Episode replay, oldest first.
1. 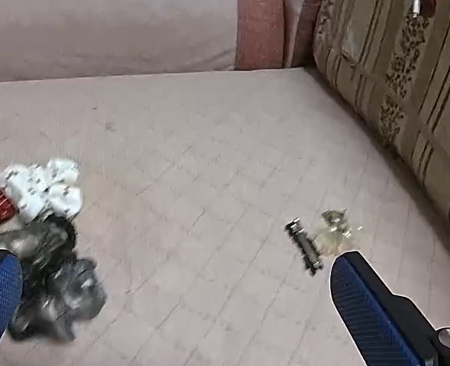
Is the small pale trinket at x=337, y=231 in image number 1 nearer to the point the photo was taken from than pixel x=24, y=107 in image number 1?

yes

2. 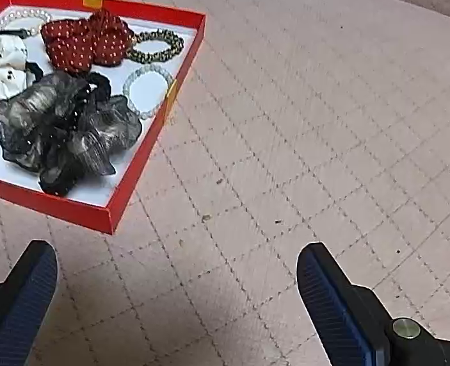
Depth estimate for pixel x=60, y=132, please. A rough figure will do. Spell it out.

twenty-four centimetres

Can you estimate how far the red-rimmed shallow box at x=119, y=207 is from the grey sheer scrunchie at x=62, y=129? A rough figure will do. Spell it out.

six centimetres

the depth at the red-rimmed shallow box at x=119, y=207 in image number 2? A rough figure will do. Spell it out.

twenty-five centimetres

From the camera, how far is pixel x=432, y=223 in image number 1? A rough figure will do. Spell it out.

forty centimetres

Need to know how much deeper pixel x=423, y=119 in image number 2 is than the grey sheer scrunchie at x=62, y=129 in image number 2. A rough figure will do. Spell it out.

twelve centimetres

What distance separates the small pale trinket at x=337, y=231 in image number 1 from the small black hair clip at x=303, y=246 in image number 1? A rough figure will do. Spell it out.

four centimetres

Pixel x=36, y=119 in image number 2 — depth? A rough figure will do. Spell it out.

twenty-four centimetres

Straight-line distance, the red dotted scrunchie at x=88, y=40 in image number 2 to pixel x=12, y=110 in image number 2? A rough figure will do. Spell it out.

twelve centimetres

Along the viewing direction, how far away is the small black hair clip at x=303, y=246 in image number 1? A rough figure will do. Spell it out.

thirty-six centimetres

